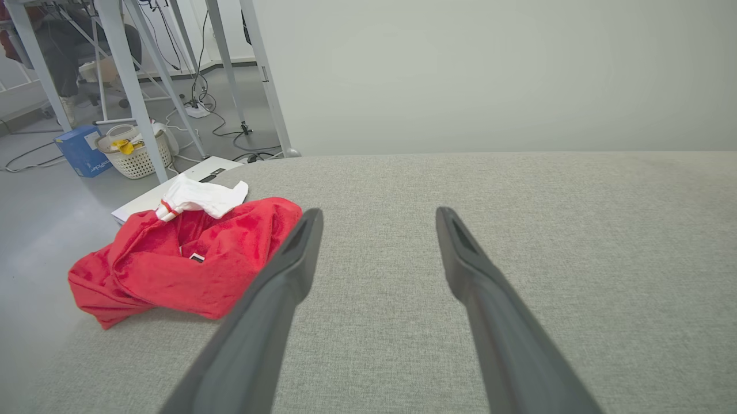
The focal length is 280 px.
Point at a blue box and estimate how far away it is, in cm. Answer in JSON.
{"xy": [85, 157], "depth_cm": 111.3}
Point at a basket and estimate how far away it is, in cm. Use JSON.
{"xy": [134, 165], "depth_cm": 105.9}
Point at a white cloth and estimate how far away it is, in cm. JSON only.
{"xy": [187, 190], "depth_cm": 31.0}
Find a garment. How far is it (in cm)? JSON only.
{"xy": [136, 276], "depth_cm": 21.5}
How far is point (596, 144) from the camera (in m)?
0.578
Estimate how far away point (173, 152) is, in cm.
121.0
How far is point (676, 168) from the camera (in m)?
0.356
